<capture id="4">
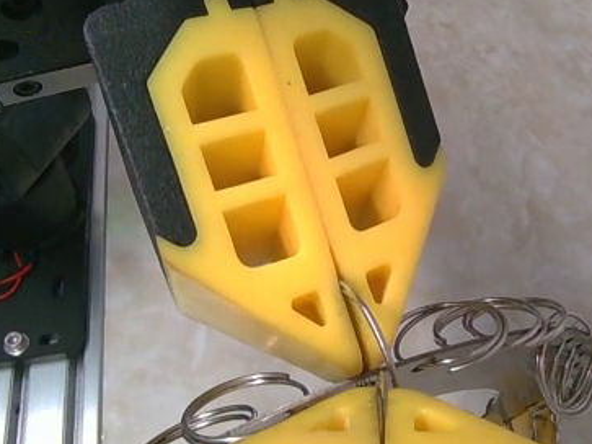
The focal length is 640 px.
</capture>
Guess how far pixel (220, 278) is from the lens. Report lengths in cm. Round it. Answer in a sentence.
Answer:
I'd estimate 10 cm.
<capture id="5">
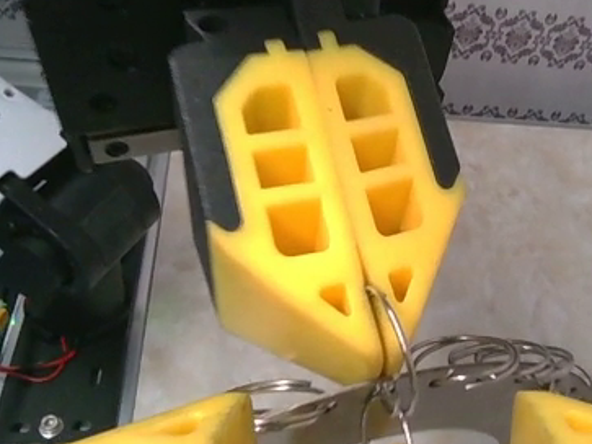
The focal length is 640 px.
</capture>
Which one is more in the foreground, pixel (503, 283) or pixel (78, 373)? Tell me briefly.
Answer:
Looks like pixel (78, 373).
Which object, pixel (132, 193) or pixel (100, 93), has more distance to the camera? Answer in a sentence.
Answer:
That would be pixel (132, 193).
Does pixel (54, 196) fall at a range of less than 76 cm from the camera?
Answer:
Yes
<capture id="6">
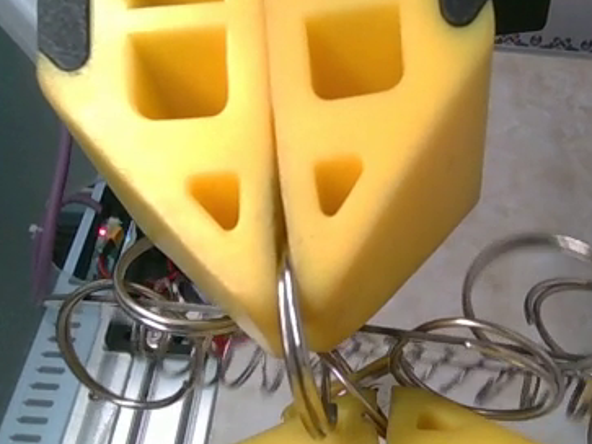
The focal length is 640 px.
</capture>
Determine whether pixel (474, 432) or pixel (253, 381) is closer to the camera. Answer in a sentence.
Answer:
Pretty sure it's pixel (474, 432).
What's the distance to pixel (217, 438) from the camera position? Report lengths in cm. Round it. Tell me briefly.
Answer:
Depth: 43 cm.
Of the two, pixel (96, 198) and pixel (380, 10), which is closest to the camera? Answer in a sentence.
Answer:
Pretty sure it's pixel (380, 10).
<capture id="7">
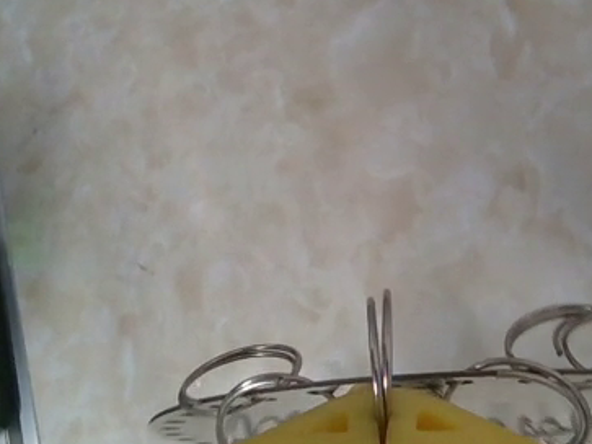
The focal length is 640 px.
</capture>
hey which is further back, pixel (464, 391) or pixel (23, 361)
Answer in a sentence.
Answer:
It's pixel (23, 361).
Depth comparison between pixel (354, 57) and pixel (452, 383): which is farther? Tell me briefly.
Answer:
Farther: pixel (354, 57)
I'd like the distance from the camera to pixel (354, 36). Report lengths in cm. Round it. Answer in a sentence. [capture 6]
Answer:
That's 7 cm.
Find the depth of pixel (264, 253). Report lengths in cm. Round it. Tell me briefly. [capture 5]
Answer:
11 cm from the camera.
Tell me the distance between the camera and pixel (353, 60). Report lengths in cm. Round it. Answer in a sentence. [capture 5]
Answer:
That's 13 cm.
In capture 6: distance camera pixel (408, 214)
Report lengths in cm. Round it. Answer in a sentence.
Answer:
The depth is 7 cm.
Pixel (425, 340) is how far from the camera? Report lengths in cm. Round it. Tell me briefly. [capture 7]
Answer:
Roughly 27 cm.
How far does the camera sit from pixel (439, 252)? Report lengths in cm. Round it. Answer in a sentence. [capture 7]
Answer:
Pixel (439, 252) sits about 27 cm away.
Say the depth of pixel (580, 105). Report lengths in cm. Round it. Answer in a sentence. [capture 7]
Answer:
That's 27 cm.
